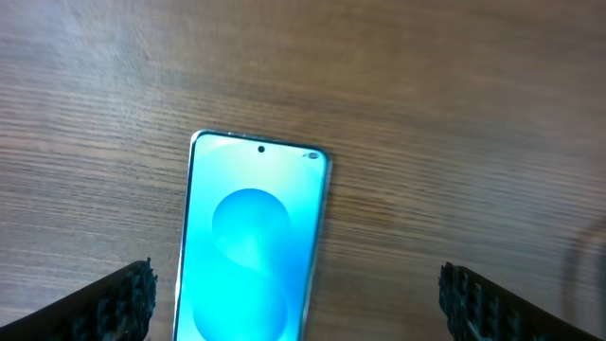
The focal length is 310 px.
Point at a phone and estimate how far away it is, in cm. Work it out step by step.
Pixel: (258, 183)
Endpoints: (183, 234), (316, 248)
Apparent span = √((316 - 183)² + (248 - 234)²) = 134 px
Actual span ≈ 7.0 cm
Depth = focal length × actual span / apparent span = 310 × 7.0 / 134 = 16.2 cm
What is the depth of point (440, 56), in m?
0.16
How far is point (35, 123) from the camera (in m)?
0.16
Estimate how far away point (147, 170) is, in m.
0.16
